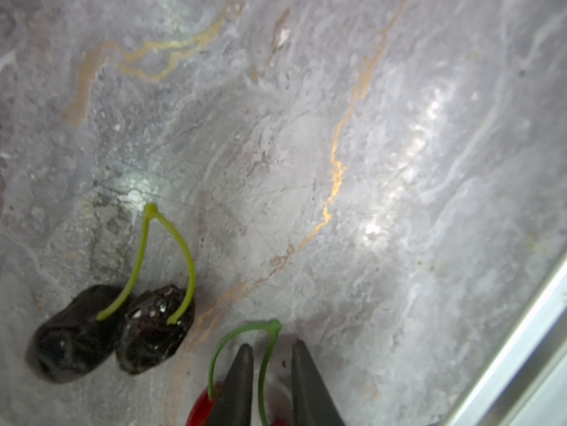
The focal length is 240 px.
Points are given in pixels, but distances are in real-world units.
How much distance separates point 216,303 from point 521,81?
0.121 meters

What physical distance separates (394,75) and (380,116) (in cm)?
1.1

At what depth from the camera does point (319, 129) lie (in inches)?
3.15

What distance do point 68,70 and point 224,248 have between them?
0.267 feet

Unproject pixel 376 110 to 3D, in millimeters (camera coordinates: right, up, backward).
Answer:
(29, 30, -78)

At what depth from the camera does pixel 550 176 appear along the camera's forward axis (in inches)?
3.05

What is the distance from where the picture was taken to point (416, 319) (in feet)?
0.296

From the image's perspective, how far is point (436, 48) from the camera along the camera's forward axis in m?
0.073

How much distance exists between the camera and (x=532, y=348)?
0.295 feet

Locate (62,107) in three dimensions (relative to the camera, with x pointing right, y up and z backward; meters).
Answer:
(-0.082, 0.037, -0.085)

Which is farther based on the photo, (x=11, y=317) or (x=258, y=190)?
(x=11, y=317)

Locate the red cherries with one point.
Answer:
(203,405)

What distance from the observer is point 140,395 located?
0.359 feet

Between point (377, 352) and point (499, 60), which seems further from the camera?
point (377, 352)

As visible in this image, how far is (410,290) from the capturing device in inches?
3.47

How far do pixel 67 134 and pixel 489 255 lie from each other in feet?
0.514

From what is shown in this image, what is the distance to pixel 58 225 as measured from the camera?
95mm

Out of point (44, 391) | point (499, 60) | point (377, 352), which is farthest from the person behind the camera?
point (44, 391)
